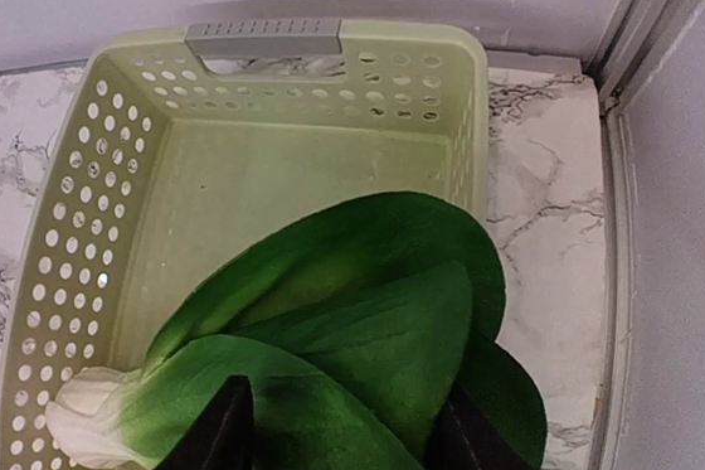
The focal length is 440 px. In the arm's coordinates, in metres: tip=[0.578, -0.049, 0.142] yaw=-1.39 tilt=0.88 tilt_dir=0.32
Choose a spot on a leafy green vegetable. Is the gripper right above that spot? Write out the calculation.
Leafy green vegetable: at (368, 241)
Going straight down, the gripper lands at: (332, 394)
Gap right in the image ≈ 0.009 m
Gap up in the image ≈ 0.043 m
Image right, in the arm's axes = (cos(yaw), sin(yaw)) = (cos(-1.39), sin(-1.39)) = (0.180, -0.984)
Image up, in the arm's axes = (-sin(yaw), cos(yaw)) = (0.984, 0.180)
Move = gap right × image right + gap up × image up = 0.009 × (0.180, -0.984) + 0.043 × (0.984, 0.180) = (0.044, -0.001) m
Target = tip + move = (0.578, -0.049) + (0.044, -0.001) = (0.622, -0.050) m
Length of the move = √(0.044² + (-0.001)²) = 0.044 m
Lined up (within 0.02 m)? 0.044 ≥ 0.02, so no
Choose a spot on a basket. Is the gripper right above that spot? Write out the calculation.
Basket: at (183, 161)
Going straight down, the gripper lands at: (332, 394)
Gap right in the image ≈ -0.118 m
Gap up in the image ≈ 0.130 m
Image right, in the arm's axes = (cos(yaw), sin(yaw)) = (cos(-1.39), sin(-1.39)) = (0.180, -0.984)
Image up, in the arm's axes = (-sin(yaw), cos(yaw)) = (0.984, 0.180)
Move = gap right × image right + gap up × image up = -0.118 × (0.180, -0.984) + 0.130 × (0.984, 0.180) = (0.107, 0.140) m
Target = tip + move = (0.578, -0.049) + (0.107, 0.140) = (0.685, 0.091) m
Length of the move = √(0.107² + 0.140²) = 0.176 m
Lined up (within 0.02 m)? 0.176 ≥ 0.02, so no
